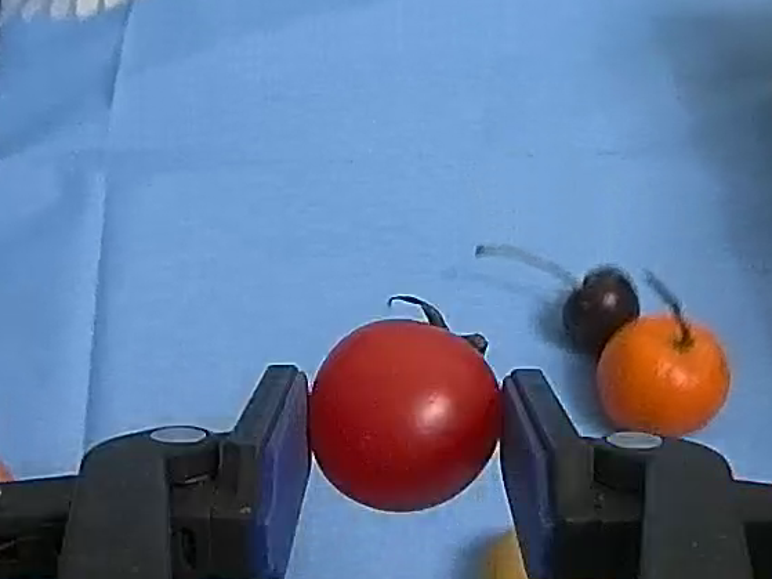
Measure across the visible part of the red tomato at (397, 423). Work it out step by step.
True size ≈ 2.9 cm
Edge pixels: (348, 498), (457, 333)
Apparent size = √((457 − 348)² + (498 − 333)²) = 198 px
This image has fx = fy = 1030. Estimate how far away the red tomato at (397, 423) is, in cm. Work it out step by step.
Distance = focal length × true size ÷ apparent size = 1030 × 2.9 ÷ 198 = 15.1 cm
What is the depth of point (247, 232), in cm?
34.5
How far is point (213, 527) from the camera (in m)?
0.099
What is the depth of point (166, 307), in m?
0.319
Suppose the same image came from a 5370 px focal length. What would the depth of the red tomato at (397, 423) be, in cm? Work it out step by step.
Distance = focal length × true size ÷ apparent size = 5370 × 2.9 ÷ 198 = 78.7 cm
